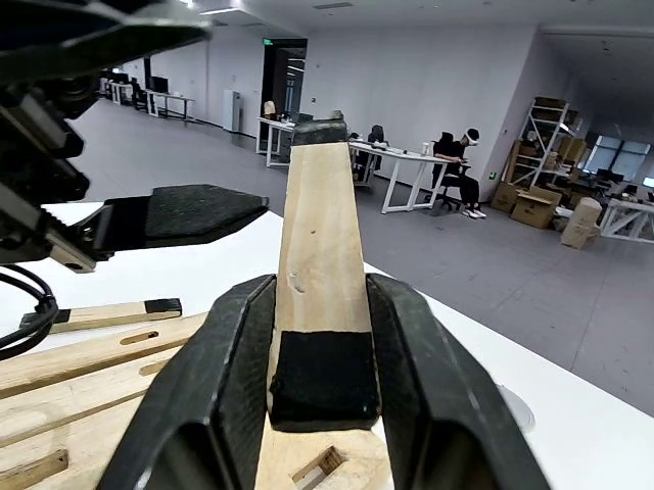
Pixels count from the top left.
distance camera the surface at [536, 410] 30.9 centimeters
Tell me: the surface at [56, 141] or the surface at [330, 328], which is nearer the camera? The surface at [330, 328]
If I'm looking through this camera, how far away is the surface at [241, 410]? 6.3 centimeters
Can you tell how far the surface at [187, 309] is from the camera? 36.0 centimeters
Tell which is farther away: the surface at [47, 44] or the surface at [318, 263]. The surface at [318, 263]
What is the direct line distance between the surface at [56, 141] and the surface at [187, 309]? 26.6 centimeters
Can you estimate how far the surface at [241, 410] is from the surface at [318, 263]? 5.7 centimeters
